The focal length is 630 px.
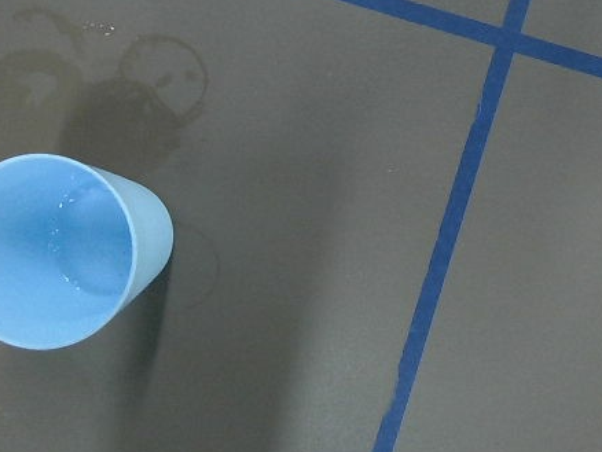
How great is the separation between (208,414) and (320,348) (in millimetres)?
68

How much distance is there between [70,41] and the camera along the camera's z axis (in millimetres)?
334

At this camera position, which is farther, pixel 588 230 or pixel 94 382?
pixel 94 382

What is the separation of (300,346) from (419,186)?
0.10 m

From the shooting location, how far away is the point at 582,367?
0.32 m

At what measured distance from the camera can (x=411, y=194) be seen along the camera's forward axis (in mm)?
322

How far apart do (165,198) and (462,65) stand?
167mm

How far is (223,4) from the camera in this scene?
0.32 meters

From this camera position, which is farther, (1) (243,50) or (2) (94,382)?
(2) (94,382)

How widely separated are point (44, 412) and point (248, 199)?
0.15 m

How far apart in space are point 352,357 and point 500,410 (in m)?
0.08

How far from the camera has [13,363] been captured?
350mm

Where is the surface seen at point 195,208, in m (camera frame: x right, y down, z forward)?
(-0.054, -0.009, 0.333)

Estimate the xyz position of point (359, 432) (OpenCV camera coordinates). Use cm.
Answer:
(3.1, 10.6, 33.4)

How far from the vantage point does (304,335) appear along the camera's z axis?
0.33 m

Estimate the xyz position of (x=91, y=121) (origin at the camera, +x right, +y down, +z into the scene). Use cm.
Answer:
(-10.8, -5.4, 33.6)

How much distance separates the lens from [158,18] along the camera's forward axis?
328 mm

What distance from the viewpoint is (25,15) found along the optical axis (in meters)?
0.34

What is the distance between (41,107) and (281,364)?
182mm

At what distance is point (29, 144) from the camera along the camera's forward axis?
341 mm
